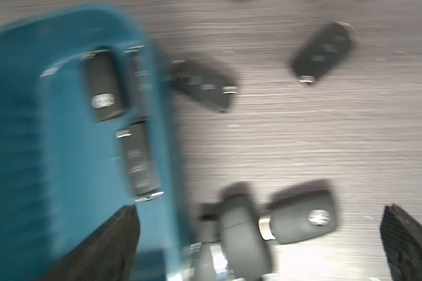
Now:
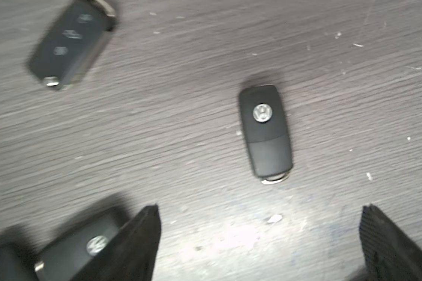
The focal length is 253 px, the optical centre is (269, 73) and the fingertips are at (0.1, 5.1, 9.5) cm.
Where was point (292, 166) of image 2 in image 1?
out of view
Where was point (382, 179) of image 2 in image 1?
out of view
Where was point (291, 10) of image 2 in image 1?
out of view
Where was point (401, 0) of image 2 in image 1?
out of view
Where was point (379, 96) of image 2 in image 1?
out of view
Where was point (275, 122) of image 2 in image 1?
out of view
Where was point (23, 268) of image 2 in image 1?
[252, 218]
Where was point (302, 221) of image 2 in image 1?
out of view
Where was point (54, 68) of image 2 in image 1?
[310, 70]
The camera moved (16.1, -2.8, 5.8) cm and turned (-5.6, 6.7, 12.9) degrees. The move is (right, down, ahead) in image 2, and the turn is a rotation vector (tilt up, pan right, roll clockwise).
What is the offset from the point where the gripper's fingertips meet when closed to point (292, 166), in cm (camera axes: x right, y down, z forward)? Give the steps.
Same point in image 1: out of view, so can't triangulate
Depth by eye ≈ 18.6 cm
Right of the camera ≈ 1.7 cm
Down from the camera ≈ 6.4 cm
Offset = (right, down, depth) - fingertips = (1.7, 6.4, 18.6) - (0.1, 5.1, 9.5) = (1.6, 1.3, 9.1) cm
Between the fingers? no
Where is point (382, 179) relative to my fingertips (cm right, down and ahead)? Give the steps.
Same point in image 1: out of view, so can't triangulate
Depth by eye ≈ 19.8 cm
Right of the camera ≈ 8.9 cm
Down from the camera ≈ 7.8 cm
Offset = (right, down, depth) - fingertips = (8.9, 7.8, 19.8) - (0.1, 5.1, 9.5) = (8.8, 2.7, 10.3) cm
Between the fingers? no
